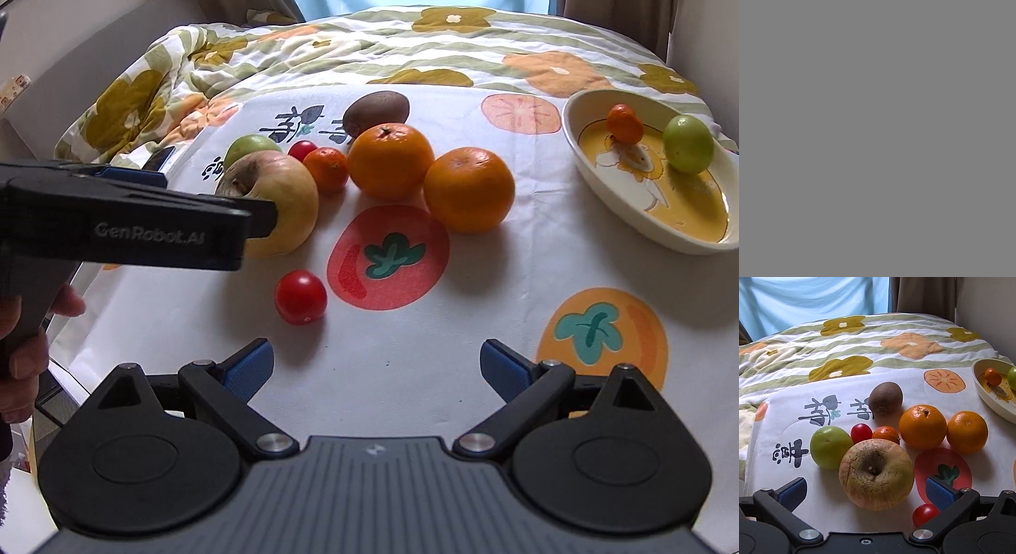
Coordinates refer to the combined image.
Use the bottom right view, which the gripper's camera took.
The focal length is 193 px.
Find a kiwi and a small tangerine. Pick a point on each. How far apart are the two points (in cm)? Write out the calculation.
Kiwi: at (885, 397), depth: about 26.6 cm
Small tangerine: at (993, 376), depth: about 29.8 cm
Difference in the image plane: about 22.3 cm
Depth difference = 29.8 - 26.6 = 3.2 cm
Distance = sqrt(difference in the image plane^2 + depth difference^2) = sqrt(22.3^2 + 3.2^2) = 22.5 cm
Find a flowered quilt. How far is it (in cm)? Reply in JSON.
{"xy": [818, 354], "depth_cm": 82.7}
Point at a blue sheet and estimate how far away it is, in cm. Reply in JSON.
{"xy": [807, 289], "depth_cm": 110.0}
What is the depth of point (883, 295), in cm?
126.0
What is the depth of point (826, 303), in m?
1.22
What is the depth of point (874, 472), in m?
0.17
